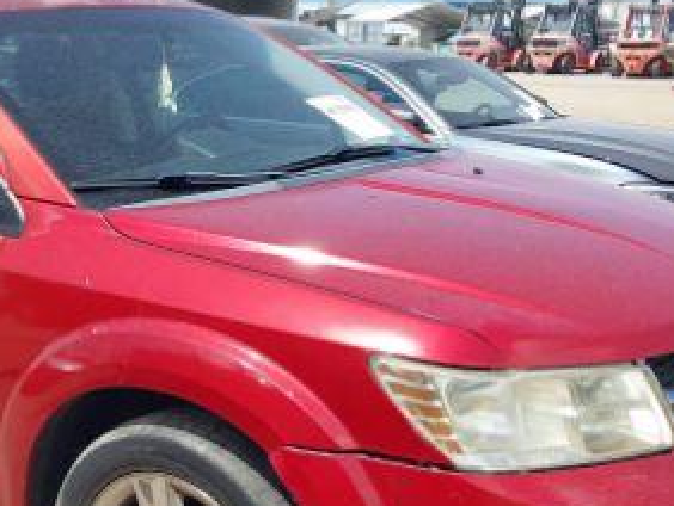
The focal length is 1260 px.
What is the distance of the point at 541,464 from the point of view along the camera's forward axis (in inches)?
99.6

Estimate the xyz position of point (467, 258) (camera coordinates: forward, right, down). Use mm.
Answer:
(2851, 283, 15)

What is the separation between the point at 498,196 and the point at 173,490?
122cm

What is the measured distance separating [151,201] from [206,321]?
51 centimetres

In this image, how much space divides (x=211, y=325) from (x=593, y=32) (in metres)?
48.6

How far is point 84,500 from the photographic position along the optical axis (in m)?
2.94

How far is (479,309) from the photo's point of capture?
2.62 metres

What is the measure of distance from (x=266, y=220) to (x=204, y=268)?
0.83 feet

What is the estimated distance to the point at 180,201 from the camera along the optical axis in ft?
10.2

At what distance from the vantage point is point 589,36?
49.4 m

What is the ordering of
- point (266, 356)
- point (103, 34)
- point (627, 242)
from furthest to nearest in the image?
point (103, 34) > point (627, 242) > point (266, 356)

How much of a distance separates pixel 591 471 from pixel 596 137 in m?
5.76

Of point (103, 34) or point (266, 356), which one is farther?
point (103, 34)

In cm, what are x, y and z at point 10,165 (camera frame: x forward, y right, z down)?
(315, -82, -22)

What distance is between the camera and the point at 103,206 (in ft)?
10.1

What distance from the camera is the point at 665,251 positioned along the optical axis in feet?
10.3

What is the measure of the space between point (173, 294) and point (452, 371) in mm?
655

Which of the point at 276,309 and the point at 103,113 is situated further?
the point at 103,113

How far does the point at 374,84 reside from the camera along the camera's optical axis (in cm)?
816

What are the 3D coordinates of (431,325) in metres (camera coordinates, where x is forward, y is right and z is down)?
(2.56, 0.19, 0.15)

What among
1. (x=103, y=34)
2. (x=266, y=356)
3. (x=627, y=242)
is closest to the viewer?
(x=266, y=356)

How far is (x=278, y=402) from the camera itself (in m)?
2.61

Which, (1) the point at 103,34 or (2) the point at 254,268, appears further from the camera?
(1) the point at 103,34
